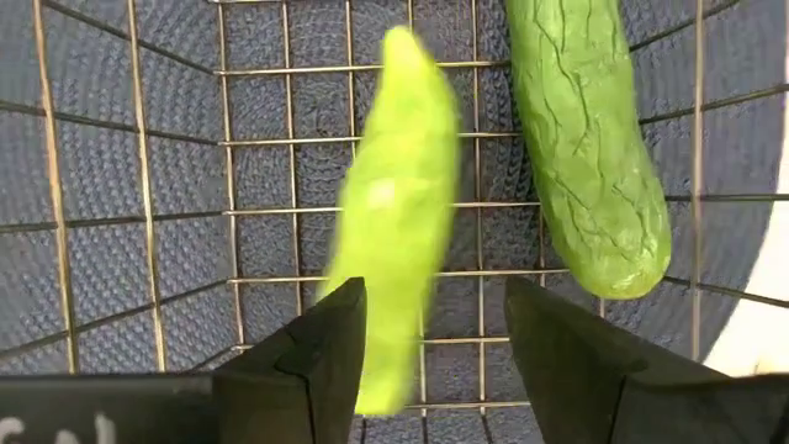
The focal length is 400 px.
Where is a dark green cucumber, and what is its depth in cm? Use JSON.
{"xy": [586, 148], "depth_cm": 12.8}
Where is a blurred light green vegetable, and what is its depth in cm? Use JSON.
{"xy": [395, 210], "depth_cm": 13.0}
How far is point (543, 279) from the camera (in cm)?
16.7
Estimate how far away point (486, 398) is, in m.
0.171
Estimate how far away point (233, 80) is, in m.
0.163
